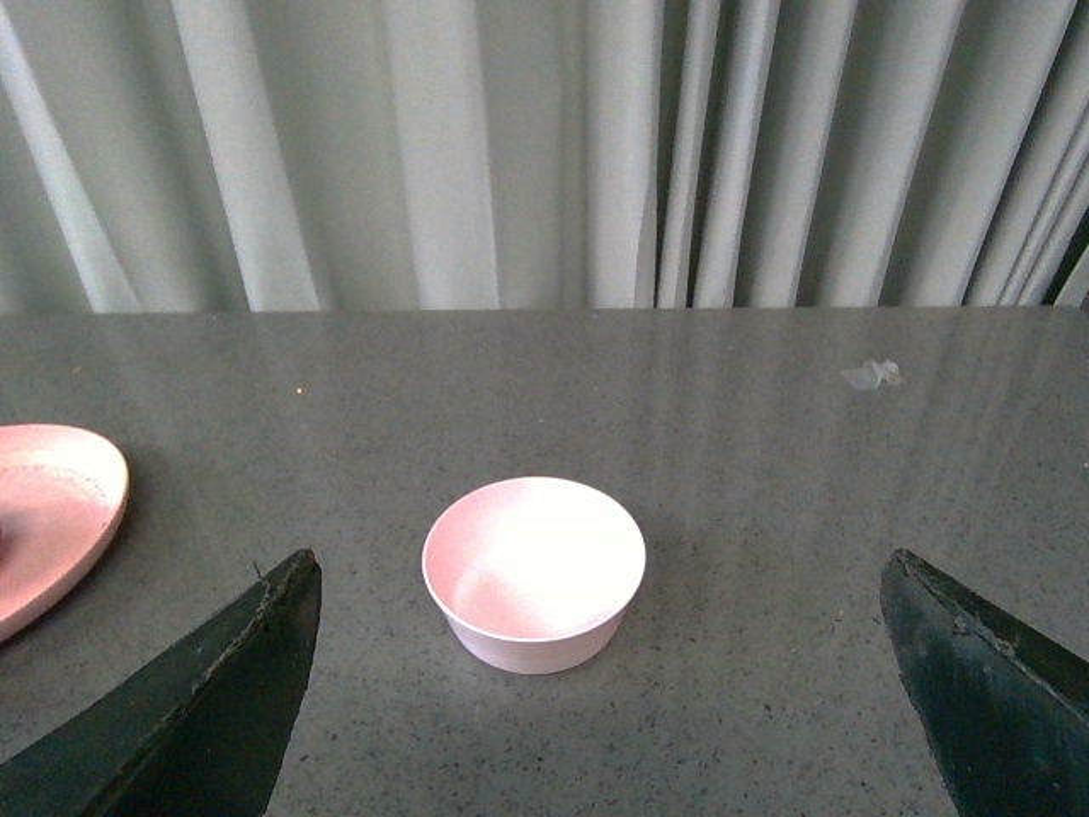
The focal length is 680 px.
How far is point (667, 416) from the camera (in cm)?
55.6
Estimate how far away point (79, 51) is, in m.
0.582
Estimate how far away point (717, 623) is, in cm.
37.9
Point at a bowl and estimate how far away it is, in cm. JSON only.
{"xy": [531, 571], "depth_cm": 41.0}
